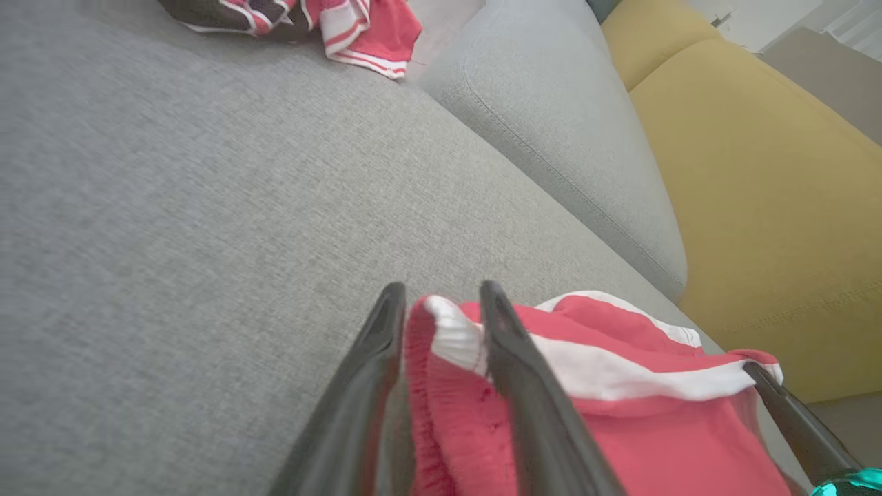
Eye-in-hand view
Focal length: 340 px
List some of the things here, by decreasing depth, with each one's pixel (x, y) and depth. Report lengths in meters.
yellow cushion: [640, 35], 1.467 m
yellow cushion: [776, 198], 0.580 m
red striped cloth: [379, 36], 0.252 m
gray sofa: [198, 231], 0.114 m

